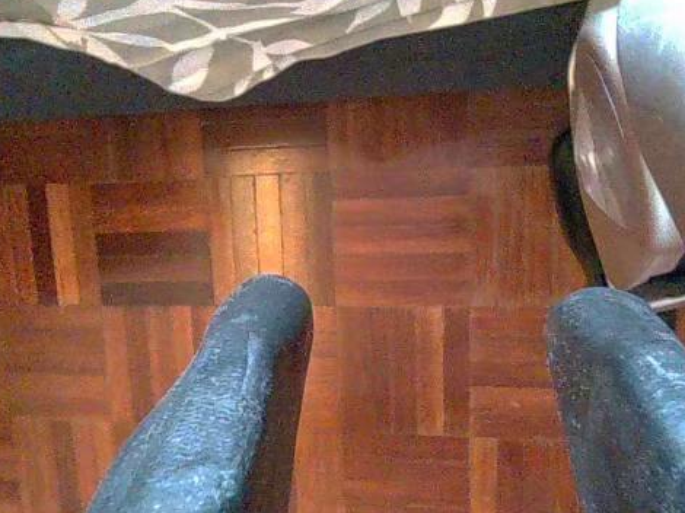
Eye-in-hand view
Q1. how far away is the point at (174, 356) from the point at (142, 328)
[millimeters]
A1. 46 mm

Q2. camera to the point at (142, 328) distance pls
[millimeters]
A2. 649 mm

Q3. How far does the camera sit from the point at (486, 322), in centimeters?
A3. 55.9 cm

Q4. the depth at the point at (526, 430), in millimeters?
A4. 562 mm

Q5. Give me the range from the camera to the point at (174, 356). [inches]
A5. 25.4 in

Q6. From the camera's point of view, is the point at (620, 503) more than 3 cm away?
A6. yes

